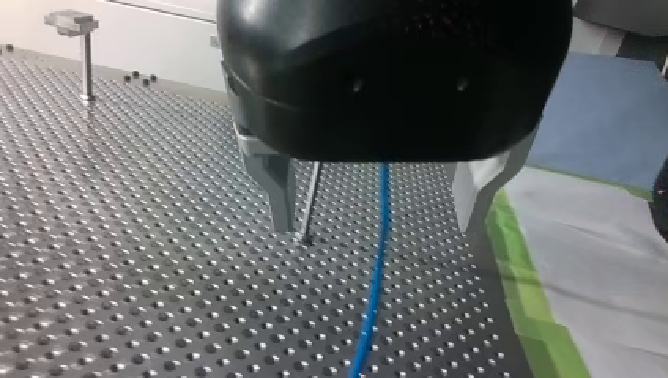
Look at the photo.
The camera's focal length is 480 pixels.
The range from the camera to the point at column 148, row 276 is 0.37m.
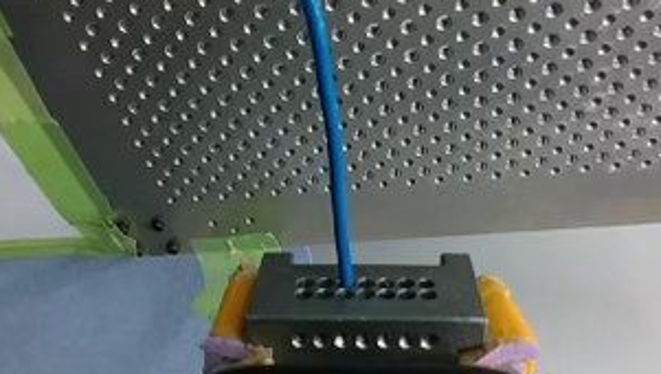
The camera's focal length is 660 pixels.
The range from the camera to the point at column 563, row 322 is 0.73m.
